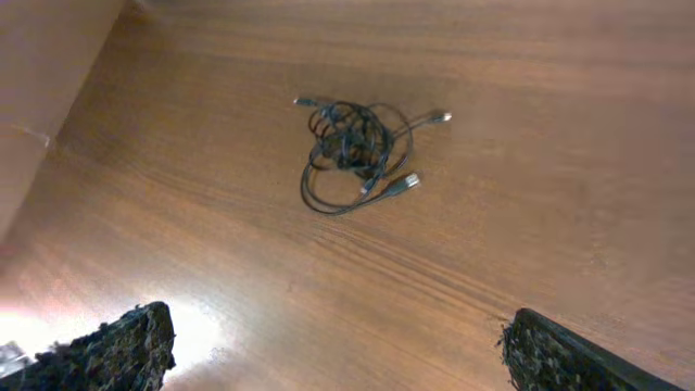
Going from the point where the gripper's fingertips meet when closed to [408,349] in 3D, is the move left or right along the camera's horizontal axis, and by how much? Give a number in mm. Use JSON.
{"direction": "right", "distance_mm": 72}

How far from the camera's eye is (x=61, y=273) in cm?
67.8

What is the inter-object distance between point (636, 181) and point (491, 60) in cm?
21.5

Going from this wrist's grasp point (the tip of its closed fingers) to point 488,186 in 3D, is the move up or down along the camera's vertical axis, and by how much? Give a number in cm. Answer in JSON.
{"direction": "up", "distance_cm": 4.5}

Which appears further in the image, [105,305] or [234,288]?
[105,305]

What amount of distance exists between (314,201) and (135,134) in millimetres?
460

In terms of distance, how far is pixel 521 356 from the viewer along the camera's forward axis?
8.9 cm

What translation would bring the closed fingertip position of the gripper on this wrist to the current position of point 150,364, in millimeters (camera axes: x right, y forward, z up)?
(-47, -10, -6)

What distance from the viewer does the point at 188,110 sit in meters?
0.665

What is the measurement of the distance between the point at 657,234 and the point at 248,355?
0.482 metres

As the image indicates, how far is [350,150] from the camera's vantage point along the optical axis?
1.617 ft

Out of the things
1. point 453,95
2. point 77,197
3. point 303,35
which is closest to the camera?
point 453,95

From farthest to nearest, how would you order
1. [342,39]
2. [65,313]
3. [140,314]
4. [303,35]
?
[65,313] > [303,35] > [342,39] > [140,314]

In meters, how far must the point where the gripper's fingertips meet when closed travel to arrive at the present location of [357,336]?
0.350

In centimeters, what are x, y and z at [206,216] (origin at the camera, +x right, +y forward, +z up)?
(-22.2, 56.8, -3.6)

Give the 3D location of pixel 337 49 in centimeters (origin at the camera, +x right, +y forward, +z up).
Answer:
(-1.2, 55.8, 23.1)

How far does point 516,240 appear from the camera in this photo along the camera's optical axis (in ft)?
1.243

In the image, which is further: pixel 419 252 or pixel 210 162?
pixel 210 162

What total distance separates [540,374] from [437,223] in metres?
0.342

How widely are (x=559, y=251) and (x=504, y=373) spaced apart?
13.5cm

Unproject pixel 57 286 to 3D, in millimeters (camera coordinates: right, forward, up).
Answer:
(-554, 672, -177)

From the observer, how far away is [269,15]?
0.648m

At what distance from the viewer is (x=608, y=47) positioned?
1.305 ft

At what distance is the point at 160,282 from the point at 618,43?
70.7cm

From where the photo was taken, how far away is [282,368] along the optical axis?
0.444 m

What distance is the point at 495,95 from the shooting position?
17.09 inches
